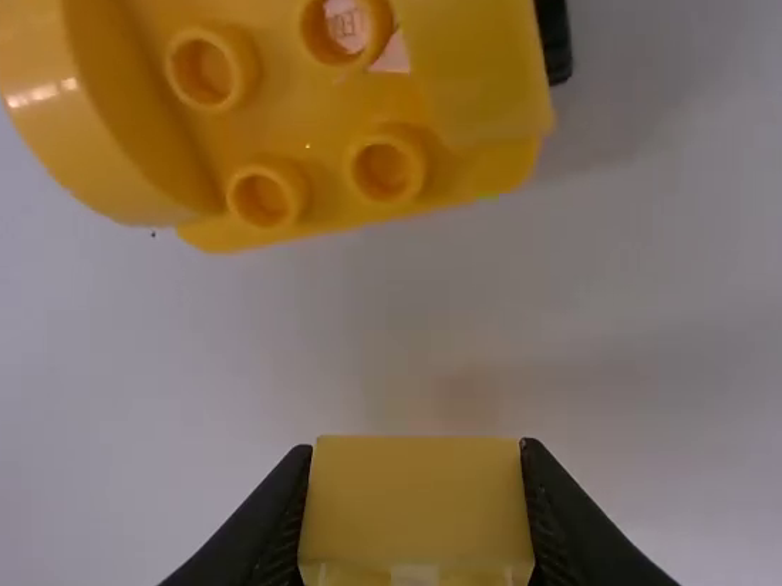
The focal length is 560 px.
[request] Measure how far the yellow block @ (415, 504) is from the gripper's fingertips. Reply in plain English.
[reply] Distance from the claw tips to the yellow block @ (415, 504) is estimated at 1.7 cm.
